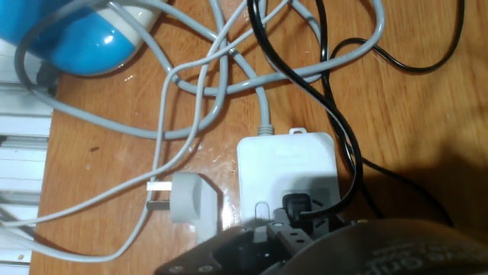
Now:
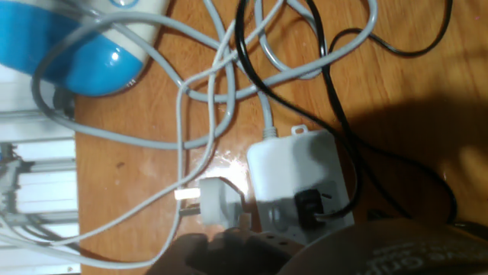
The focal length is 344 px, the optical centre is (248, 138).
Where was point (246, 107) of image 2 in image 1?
[237, 105]
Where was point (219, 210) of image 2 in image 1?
[192, 208]
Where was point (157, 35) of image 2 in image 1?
[155, 22]
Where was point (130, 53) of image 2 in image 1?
[123, 35]
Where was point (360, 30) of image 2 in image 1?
[364, 40]
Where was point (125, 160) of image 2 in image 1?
[101, 145]
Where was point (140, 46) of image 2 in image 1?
[135, 30]
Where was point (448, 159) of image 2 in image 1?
[449, 185]
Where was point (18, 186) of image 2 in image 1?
out of view
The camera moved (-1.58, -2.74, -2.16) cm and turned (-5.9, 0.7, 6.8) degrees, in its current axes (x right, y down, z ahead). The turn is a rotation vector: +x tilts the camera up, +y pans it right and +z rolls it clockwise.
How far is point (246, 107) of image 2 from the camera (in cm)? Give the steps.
Same point in image 1: (237, 105)
Lens distortion: small
Corrected for the turn = (237, 105) rotated by (5.9, -0.7, -6.8) degrees = (227, 71)
Disparity in y = 71 - 107 = -36 px
Pixels from centre = 71 - 138 = -67 px
Depth = (focal length * move down - pixels from centre * move ahead) / disparity = (344 * (-2.74) - (-67) * (-2.16)) / (-36) = (-942.56 - 144.72) / (-36) = -1087.28 / (-36) = 30.2 cm
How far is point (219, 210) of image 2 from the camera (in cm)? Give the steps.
Same point in image 1: (192, 208)
Lens distortion: small
Corrected for the turn = (192, 208) rotated by (5.9, -0.7, -6.8) degrees = (195, 178)
Disparity in y = 178 - 210 = -32 px
Pixels from centre = 178 - 138 = 40 px
Depth = (focal length * move down - pixels from centre * move ahead) / disparity = (344 * (-2.74) - 40 * (-2.16)) / (-32) = (-942.56 - (-86.4)) / (-32) = -856.16 / (-32) = 26.8 cm
